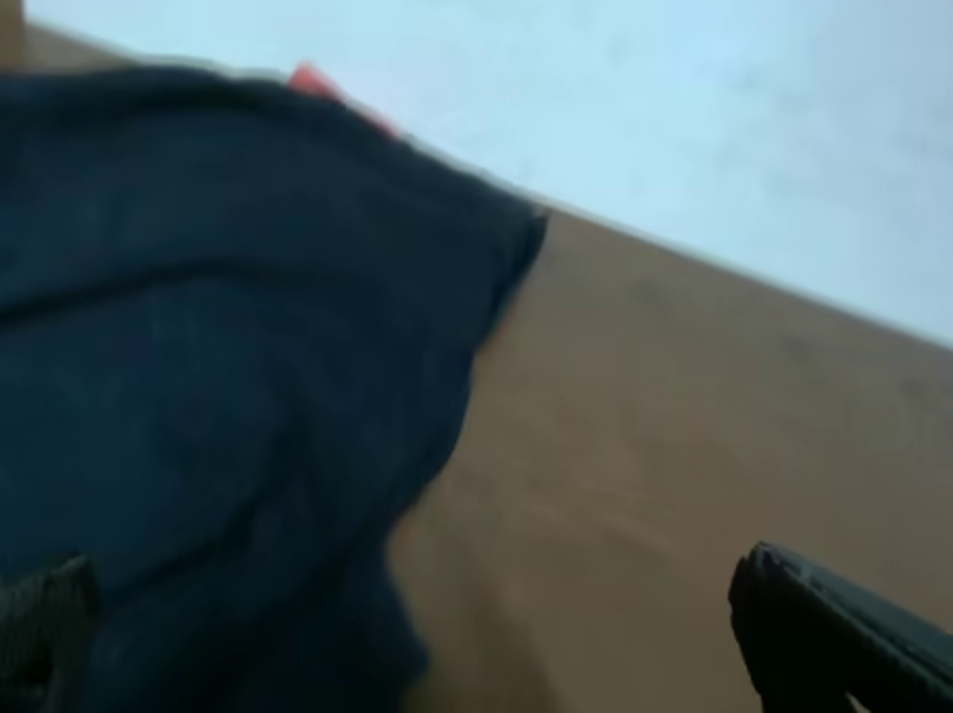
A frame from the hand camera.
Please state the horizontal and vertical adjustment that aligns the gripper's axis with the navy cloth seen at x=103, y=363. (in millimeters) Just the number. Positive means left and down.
[106, 34]
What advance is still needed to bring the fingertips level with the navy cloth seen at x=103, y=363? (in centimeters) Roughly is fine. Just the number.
13
